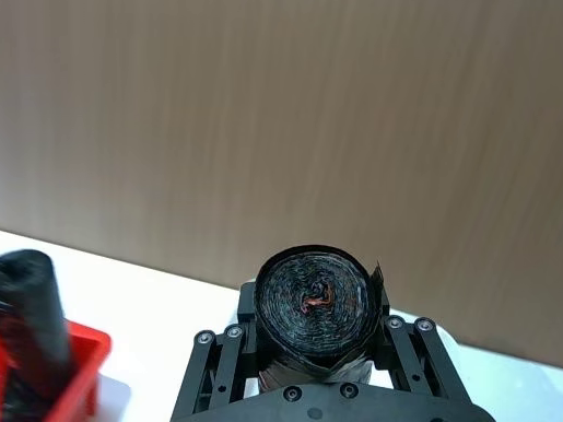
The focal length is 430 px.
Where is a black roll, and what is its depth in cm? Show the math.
Location: (317, 296)
Opposite edges: (256, 319), (381, 312)
Apparent size = √((381 - 256)² + (319 - 312)²) = 125 px
Physical size ≈ 3.8 cm
Depth = focal length × physical size / apparent size = 430 × 3.8 / 125 = 13.1 cm
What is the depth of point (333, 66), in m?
0.431
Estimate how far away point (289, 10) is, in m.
0.416
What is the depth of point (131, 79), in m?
0.462
